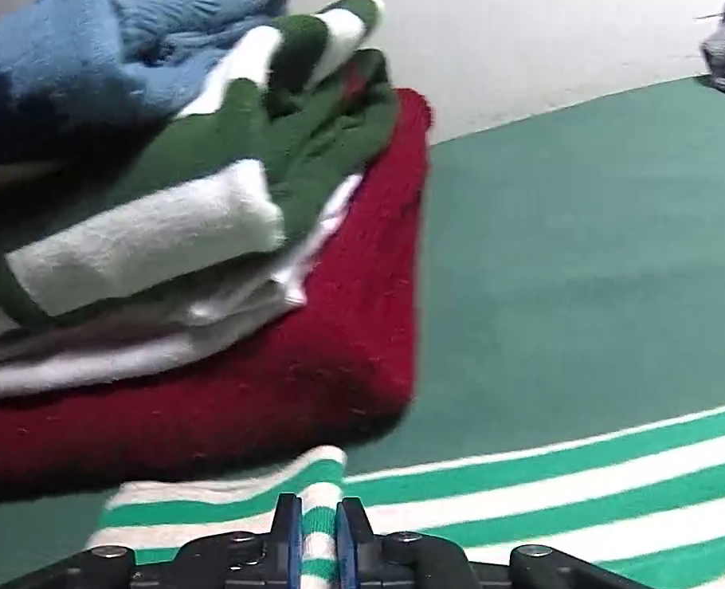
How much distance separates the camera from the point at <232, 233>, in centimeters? 15.8cm
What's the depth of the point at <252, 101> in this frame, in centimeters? 15.9cm
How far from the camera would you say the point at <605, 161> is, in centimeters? 26.7cm
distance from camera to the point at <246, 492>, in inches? 7.1in
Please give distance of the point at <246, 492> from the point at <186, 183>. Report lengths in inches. 3.8in
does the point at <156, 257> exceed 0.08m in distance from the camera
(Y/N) Y
